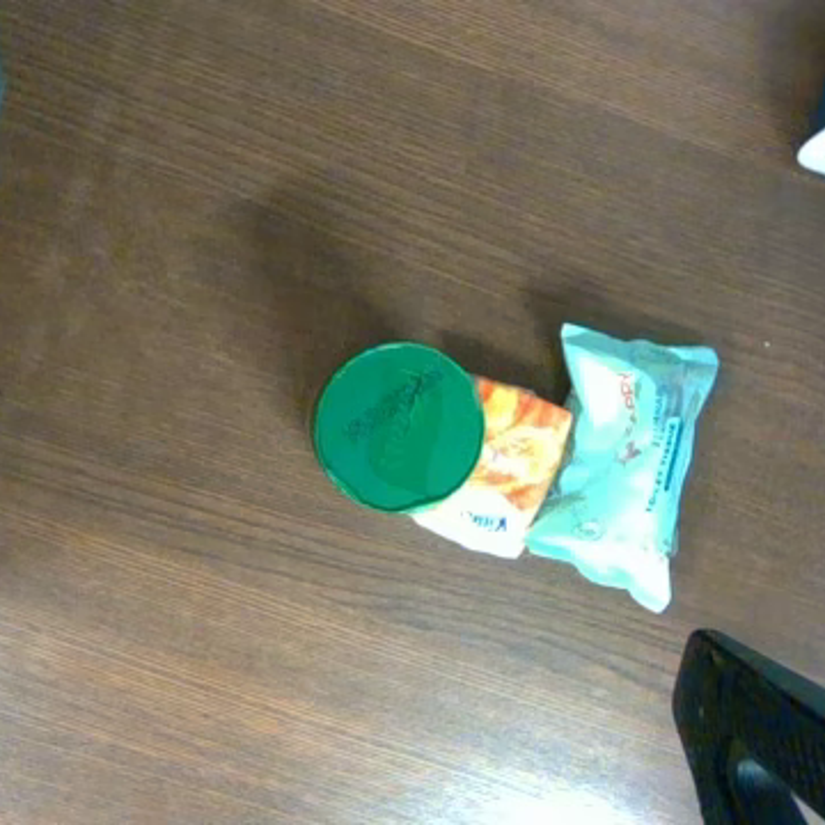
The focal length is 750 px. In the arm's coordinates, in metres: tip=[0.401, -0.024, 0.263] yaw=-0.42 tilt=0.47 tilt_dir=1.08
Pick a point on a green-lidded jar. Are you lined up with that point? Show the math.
Green-lidded jar: at (397, 413)
Spot straight below the gripper: (293, 490)
Gap right in the image ≈ 0.038 m
Gap up in the image ≈ 0.037 m
Image right, in the arm's axes = (cos(yaw), sin(yaw)) = (cos(-0.42), sin(-0.42)) = (0.913, -0.408)
Image up, in the arm's axes = (-sin(yaw), cos(yaw)) = (0.408, 0.913)
Move = gap right × image right + gap up × image up = 0.038 × (0.913, -0.408) + 0.037 × (0.408, 0.913) = (0.050, 0.018) m
Target = tip + move = (0.401, -0.024) + (0.050, 0.018) = (0.451, -0.006) m
Length of the move = √(0.050² + 0.018²) = 0.053 m
Lined up (within 0.02 m)? 0.053 ≥ 0.02, so no
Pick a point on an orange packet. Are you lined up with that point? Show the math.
Orange packet: at (484, 516)
Spot straight below the gripper: (293, 490)
Gap right in the image ≈ 0.087 m
Gap up in the image ≈ -0.009 m
Image right, in the arm's axes = (cos(yaw), sin(yaw)) = (cos(-0.42), sin(-0.42)) = (0.913, -0.408)
Image up, in the arm's axes = (-sin(yaw), cos(yaw)) = (0.408, 0.913)
Move = gap right × image right + gap up × image up = 0.087 × (0.913, -0.408) + (-0.009) × (0.408, 0.913) = (0.076, -0.044) m
Target = tip + move = (0.401, -0.024) + (0.076, -0.044) = (0.477, -0.068) m
Length of the move = √(0.076² + (-0.044)²) = 0.088 m
Lined up (within 0.02 m)? 0.088 ≥ 0.02, so no
